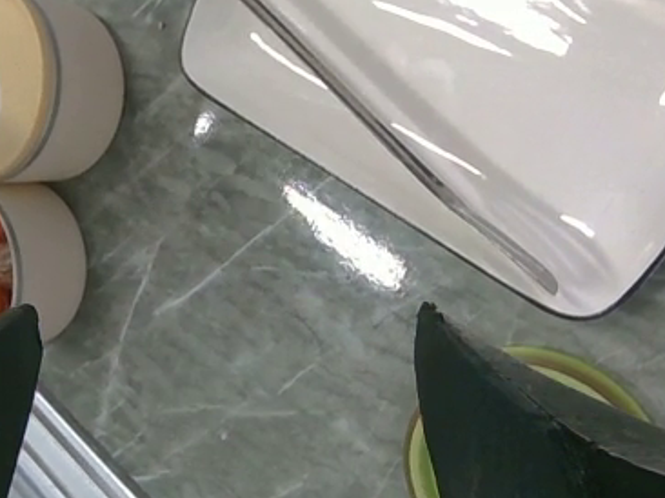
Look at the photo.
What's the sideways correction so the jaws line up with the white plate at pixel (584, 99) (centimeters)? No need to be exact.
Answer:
right by 14 cm
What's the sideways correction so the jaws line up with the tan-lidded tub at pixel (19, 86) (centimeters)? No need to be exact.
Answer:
left by 12 cm
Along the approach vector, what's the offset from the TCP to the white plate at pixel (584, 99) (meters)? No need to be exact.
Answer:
0.15 m
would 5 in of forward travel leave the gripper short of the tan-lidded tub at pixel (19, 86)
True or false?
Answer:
true
